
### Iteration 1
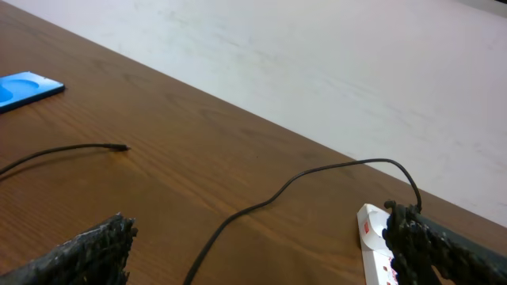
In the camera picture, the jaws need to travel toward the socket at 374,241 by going down.
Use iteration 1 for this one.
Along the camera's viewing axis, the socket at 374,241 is 33 centimetres out.

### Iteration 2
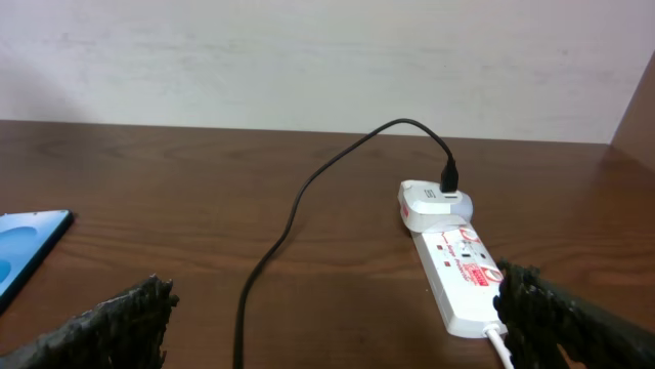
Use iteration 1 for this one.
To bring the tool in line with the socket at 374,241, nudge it right.
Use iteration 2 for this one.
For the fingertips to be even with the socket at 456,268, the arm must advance 17 centimetres.
